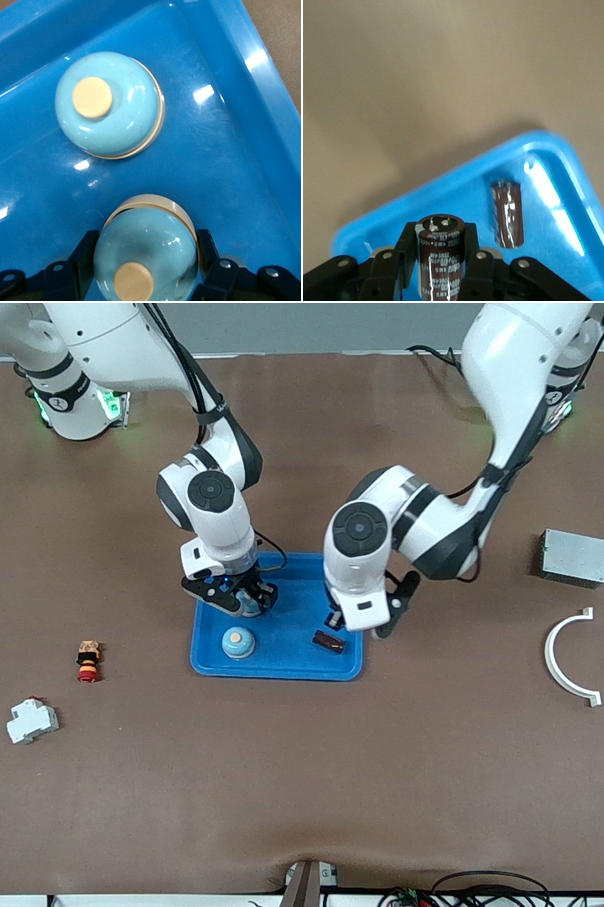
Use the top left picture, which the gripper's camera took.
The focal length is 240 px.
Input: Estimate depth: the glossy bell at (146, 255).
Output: Roughly 0.120 meters.
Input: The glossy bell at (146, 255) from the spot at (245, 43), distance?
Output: Roughly 0.117 meters.
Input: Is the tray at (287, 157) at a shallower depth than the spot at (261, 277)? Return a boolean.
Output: False
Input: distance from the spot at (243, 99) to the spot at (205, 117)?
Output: Roughly 0.027 meters.
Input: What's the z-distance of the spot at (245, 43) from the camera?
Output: Roughly 0.119 meters.
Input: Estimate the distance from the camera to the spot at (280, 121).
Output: Roughly 0.118 meters.
